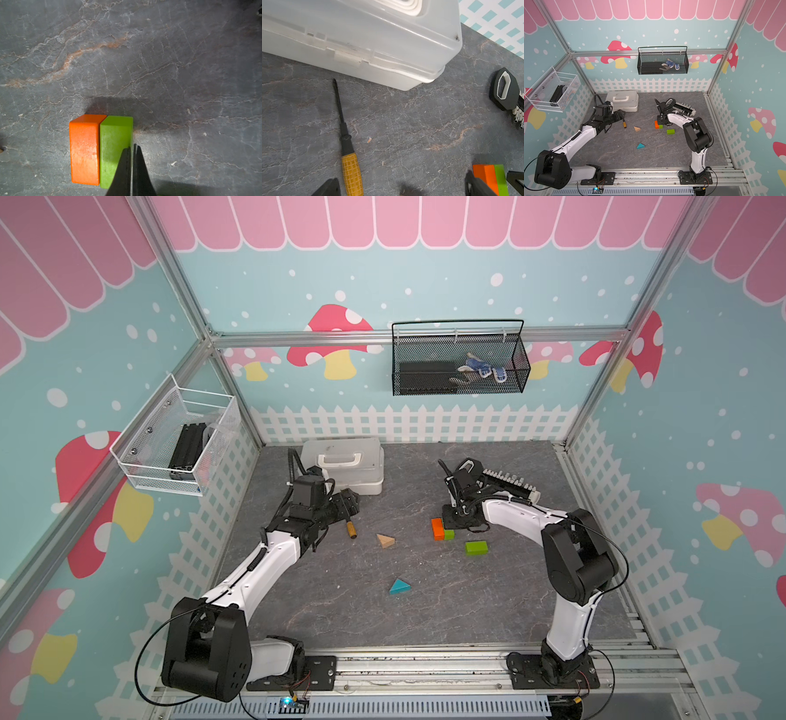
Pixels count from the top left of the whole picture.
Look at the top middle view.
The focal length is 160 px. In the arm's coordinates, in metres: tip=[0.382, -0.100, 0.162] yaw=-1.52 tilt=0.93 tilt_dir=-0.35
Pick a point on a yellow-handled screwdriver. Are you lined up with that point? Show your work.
Yellow-handled screwdriver: at (351, 176)
Where the gripper would land if lowered straight down: (354, 176)
Gap right in the image ≈ -0.003 m
Gap up in the image ≈ 0.001 m
Image right, in the arm's axes = (cos(yaw), sin(yaw)) = (cos(-1.52), sin(-1.52)) = (0.051, -0.999)
Image up, in the arm's axes = (-sin(yaw), cos(yaw)) = (0.999, 0.051)
Move = gap right · image right + gap up · image up = -0.003 · (0.051, -0.999) + 0.001 · (0.999, 0.051) = (0.001, 0.003) m
Goal = tip + move = (0.382, -0.100) + (0.001, 0.003) = (0.383, -0.097) m
Length of the move = √(0.001² + 0.003²) = 0.003 m
Lined up (within 0.02 m)? 0.003 < 0.02, so yes
